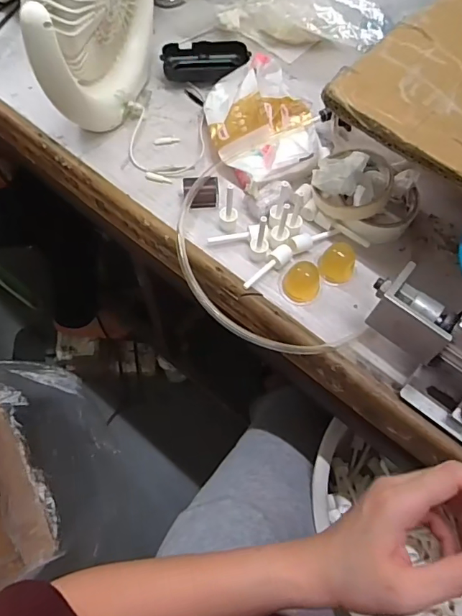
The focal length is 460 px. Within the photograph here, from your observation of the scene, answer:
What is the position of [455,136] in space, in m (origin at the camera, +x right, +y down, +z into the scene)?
(0.184, -0.141, 0.375)

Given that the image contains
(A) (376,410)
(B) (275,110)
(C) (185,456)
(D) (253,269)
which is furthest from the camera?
(C) (185,456)

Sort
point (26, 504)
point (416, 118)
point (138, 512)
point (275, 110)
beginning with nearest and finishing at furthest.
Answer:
point (416, 118), point (275, 110), point (26, 504), point (138, 512)

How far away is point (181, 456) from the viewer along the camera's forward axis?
1148 millimetres

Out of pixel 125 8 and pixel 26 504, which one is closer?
pixel 125 8

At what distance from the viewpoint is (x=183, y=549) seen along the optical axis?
0.492 meters

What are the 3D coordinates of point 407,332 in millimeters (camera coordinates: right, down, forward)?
(145, 20, 374)

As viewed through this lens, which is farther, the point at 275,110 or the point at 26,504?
the point at 26,504

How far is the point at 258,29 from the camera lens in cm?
62.5

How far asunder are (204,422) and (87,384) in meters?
0.304

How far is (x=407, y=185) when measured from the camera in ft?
1.623

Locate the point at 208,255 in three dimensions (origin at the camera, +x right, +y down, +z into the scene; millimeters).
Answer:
(-24, -55, 478)

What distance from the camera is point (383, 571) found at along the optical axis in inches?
9.91

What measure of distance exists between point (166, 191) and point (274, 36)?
11.36 inches

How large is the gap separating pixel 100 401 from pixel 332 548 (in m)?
0.944

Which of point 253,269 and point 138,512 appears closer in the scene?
point 253,269

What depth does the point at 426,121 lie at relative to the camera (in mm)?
382

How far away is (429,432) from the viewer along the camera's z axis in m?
0.405

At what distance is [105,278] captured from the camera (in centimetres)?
107.7

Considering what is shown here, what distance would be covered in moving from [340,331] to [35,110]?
0.462 metres

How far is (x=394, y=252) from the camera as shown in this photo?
496 millimetres

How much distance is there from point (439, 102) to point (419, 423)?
281mm

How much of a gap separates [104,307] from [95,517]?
458 mm
